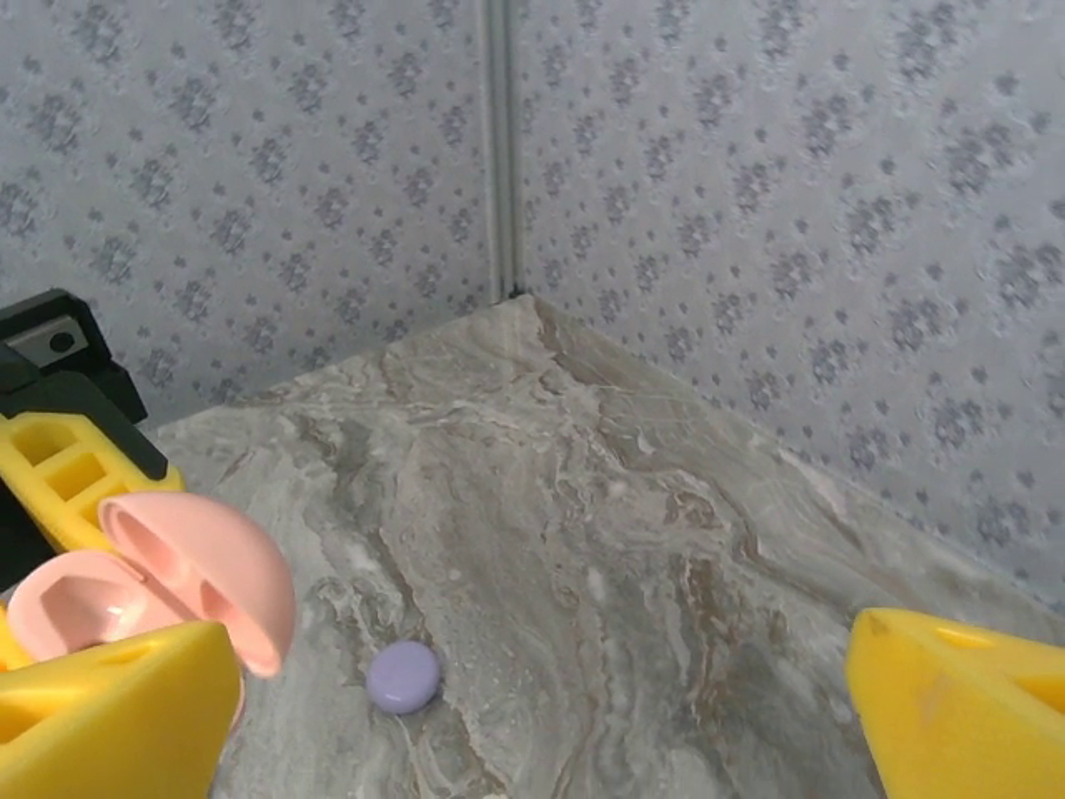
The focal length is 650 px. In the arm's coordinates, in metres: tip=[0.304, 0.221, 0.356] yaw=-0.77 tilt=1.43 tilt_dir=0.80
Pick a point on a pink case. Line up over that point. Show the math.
Pink case: pixel (150, 583)
Spot straight below the gripper: below the picture
Offset right in the picture ≈ -0.076 m
Offset up in the picture ≈ 0.025 m
Picture right, in the arm's axes = (cos(yaw), sin(yaw)) = (cos(-0.77), sin(-0.77)) = (0.718, -0.696)
Picture up, in the arm's axes = (-sin(yaw), cos(yaw)) = (0.696, 0.718)
Move = offset right * picture right + offset up * picture up = -0.076 * (0.718, -0.696) + 0.025 * (0.696, 0.718) = (-0.037, 0.071) m
New position = tip + move = (0.304, 0.221) + (-0.037, 0.071) = (0.267, 0.292) m
Distance to move = sqrt((-0.037)^2 + 0.071^2) = 0.080 m
Already lined up (within 0.02 m)? 0.080 >= 0.02, so no
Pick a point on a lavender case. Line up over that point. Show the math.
Lavender case: pixel (403, 678)
Spot straight below the gripper: below the picture
Offset right in the picture ≈ -0.087 m
Offset up in the picture ≈ 0.197 m
Picture right, in the arm's axes = (cos(yaw), sin(yaw)) = (cos(-0.77), sin(-0.77)) = (0.718, -0.696)
Picture up, in the arm's axes = (-sin(yaw), cos(yaw)) = (0.696, 0.718)
Move = offset right * picture right + offset up * picture up = -0.087 * (0.718, -0.696) + 0.197 * (0.696, 0.718) = (0.075, 0.202) m
New position = tip + move = (0.304, 0.221) + (0.075, 0.202) = (0.379, 0.423) m
Distance to move = sqrt(0.075^2 + 0.202^2) = 0.215 m
Already lined up (within 0.02 m)? 0.215 >= 0.02, so no
